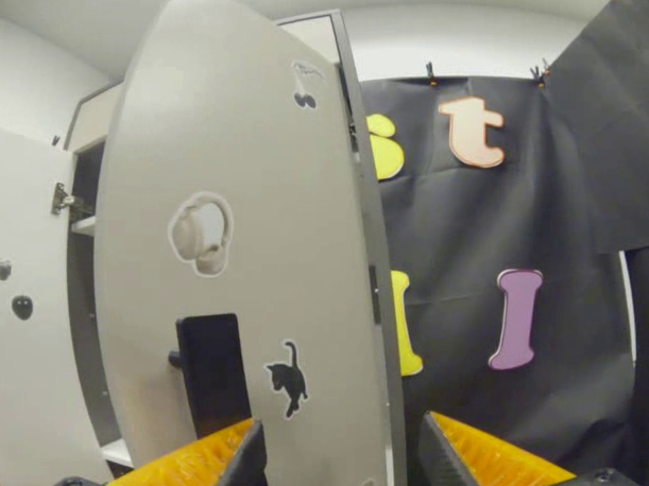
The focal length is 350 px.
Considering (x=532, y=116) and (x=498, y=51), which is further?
(x=498, y=51)

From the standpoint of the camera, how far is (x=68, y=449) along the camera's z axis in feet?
1.045

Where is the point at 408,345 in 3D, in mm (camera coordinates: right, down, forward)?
(222, 301, 833)

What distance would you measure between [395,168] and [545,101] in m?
0.582

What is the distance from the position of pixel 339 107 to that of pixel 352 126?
0.103ft

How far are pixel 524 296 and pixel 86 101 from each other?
1.153 metres

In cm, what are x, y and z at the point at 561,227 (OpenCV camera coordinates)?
(64.3, -7.1, 76.8)

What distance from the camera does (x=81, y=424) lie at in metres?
0.368

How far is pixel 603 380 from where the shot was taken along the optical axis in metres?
0.639

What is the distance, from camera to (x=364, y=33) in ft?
3.799

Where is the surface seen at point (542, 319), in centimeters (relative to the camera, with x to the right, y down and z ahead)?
(58.1, 21.3, 74.9)

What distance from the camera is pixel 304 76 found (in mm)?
333

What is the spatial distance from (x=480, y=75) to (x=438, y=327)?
942 millimetres

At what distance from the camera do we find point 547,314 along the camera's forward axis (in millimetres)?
746

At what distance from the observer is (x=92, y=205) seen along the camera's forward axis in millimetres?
530

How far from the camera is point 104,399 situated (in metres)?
0.447

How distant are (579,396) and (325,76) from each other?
1040mm

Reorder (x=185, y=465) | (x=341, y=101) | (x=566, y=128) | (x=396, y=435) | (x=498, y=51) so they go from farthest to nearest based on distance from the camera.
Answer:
(x=498, y=51), (x=566, y=128), (x=341, y=101), (x=396, y=435), (x=185, y=465)

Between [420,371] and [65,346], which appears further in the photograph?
[420,371]

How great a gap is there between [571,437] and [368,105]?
4.309 feet

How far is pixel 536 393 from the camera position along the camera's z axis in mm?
715

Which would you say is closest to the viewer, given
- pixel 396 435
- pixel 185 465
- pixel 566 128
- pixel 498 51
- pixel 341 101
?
pixel 185 465

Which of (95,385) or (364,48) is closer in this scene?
(95,385)
